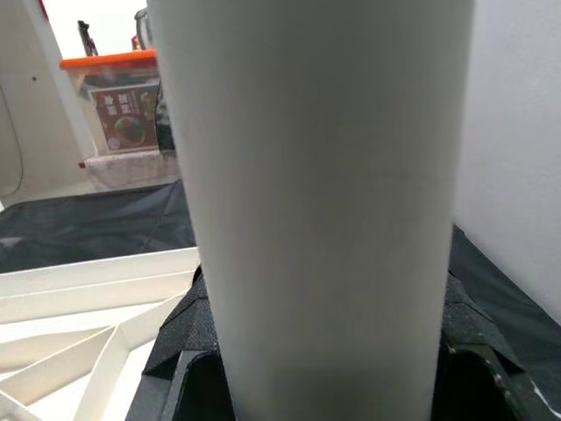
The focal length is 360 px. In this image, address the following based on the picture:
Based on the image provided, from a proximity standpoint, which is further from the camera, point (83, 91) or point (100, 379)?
point (83, 91)

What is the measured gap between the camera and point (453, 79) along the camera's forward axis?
0.159ft

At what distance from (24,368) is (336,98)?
1.128 ft

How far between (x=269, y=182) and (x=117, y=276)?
400 mm

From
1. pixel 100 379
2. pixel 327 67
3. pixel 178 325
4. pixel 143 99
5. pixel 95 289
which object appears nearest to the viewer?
pixel 327 67

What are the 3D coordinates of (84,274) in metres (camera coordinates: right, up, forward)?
(-0.224, -0.076, 0.395)

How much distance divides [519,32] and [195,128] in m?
0.443

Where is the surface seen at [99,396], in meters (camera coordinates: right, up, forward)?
(-0.137, -0.141, 0.260)

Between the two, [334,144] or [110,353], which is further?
[110,353]

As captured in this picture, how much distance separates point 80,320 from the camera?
1.145 feet

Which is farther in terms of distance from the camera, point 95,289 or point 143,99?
point 143,99

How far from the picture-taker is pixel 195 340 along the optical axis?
63mm

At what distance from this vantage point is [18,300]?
36.9 centimetres

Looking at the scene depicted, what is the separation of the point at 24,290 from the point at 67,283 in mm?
48

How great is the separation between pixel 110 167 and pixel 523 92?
990 mm

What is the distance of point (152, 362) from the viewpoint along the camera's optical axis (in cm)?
6.2

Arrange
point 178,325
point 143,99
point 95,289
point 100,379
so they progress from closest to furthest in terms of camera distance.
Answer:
1. point 178,325
2. point 100,379
3. point 95,289
4. point 143,99

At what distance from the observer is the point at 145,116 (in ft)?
3.233

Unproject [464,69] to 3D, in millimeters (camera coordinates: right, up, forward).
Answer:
(27, 20, 50)

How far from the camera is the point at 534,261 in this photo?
14.93 inches

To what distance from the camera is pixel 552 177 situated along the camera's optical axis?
1.137 feet

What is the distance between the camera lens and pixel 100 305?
364 millimetres
